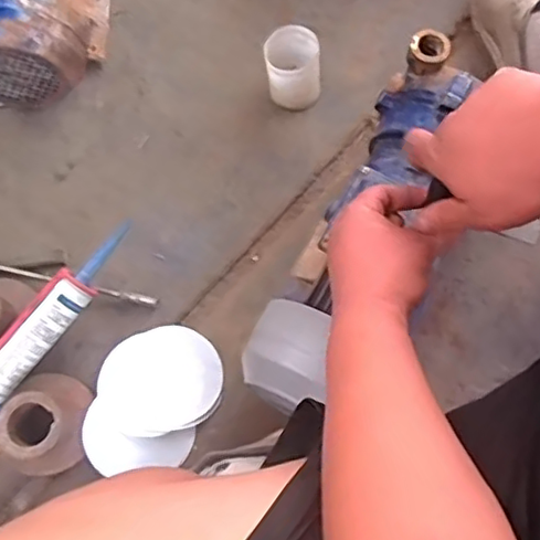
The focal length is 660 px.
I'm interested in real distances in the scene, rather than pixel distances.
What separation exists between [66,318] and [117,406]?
124 millimetres

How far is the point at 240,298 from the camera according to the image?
0.88 m

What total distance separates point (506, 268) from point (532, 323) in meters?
0.08

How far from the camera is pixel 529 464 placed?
40.7 centimetres

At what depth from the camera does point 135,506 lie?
1.220 ft

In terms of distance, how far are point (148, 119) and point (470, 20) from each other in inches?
20.59

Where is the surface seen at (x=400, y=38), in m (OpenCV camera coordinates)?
(0.206, -0.367, 1.012)

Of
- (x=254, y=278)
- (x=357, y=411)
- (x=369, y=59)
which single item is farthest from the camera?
(x=369, y=59)

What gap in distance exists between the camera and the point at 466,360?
85.2cm

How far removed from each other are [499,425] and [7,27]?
0.75 meters

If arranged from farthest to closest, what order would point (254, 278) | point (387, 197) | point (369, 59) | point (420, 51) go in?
point (369, 59) → point (254, 278) → point (420, 51) → point (387, 197)

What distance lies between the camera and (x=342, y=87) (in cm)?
97.9

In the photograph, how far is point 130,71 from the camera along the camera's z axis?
101.6 centimetres

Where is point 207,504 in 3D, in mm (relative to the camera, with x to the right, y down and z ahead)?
(-35, 133, 390)

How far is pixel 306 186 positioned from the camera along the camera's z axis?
932mm

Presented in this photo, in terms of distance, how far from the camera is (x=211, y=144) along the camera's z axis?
0.97 m

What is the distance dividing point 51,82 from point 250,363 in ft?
1.61

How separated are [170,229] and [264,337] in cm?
28.0

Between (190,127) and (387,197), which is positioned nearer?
(387,197)

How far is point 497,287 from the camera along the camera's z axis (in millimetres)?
881

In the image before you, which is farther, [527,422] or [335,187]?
[335,187]

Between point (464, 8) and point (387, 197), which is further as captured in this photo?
point (464, 8)

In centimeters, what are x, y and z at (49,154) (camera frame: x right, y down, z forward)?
(-31.8, -17.0, 97.9)
